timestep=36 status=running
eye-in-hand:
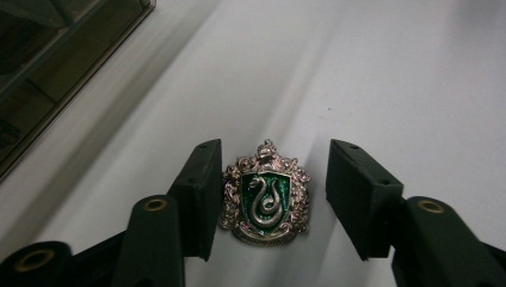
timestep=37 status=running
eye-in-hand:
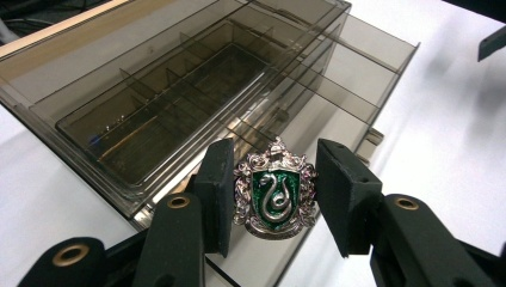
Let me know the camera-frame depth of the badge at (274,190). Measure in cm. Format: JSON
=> {"estimate_cm": 8.4}
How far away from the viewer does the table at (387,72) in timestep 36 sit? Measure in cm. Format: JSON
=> {"estimate_cm": 13.9}
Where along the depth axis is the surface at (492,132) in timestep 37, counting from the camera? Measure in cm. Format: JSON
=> {"estimate_cm": 30.3}
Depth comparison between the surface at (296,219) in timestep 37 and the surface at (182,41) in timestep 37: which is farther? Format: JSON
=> {"estimate": "surface at (182,41) in timestep 37"}
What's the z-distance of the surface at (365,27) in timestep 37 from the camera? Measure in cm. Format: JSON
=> {"estimate_cm": 22.1}
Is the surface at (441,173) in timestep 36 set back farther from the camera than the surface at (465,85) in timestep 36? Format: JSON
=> {"estimate": false}
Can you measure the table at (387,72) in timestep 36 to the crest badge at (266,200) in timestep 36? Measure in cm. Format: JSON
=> {"estimate_cm": 9.9}
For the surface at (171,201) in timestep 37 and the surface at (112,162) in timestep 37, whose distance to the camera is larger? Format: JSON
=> {"estimate": "surface at (112,162) in timestep 37"}
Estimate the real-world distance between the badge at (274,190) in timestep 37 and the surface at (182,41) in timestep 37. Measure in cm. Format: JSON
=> {"estimate_cm": 23.1}
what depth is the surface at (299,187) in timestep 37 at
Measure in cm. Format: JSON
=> {"estimate_cm": 8.7}
